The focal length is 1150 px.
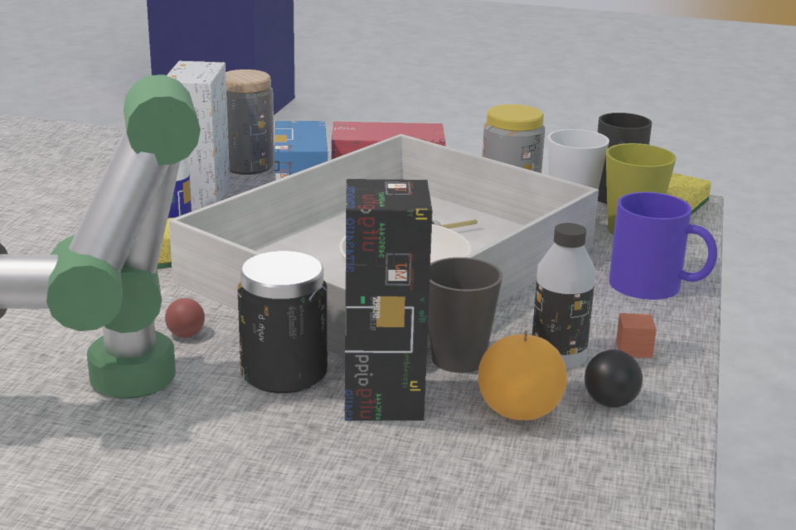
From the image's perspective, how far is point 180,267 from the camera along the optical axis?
4.135 feet

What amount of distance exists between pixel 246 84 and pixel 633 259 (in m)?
0.584

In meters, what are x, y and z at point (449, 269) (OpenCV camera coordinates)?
(0.051, 0.004, 1.131)

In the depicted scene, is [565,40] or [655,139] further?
[565,40]

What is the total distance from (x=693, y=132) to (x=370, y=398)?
10.560 feet

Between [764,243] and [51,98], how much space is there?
2.542 m

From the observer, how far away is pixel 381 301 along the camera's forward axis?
3.222 feet

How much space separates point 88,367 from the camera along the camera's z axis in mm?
1066

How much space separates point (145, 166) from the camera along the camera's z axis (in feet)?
3.175

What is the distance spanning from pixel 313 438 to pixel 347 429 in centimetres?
3.3

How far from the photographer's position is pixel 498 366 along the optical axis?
100.9cm

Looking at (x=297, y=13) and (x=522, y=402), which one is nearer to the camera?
(x=522, y=402)

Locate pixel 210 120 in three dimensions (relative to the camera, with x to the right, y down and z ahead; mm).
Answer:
(-231, -178, 1419)

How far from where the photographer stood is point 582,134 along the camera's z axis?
1.468 m

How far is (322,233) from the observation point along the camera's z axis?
4.604 ft

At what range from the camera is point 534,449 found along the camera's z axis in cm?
99.9

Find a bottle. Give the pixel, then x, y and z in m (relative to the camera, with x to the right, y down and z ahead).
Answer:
[565,295], at (0.159, 0.029, 1.093)

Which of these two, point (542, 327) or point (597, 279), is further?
point (597, 279)
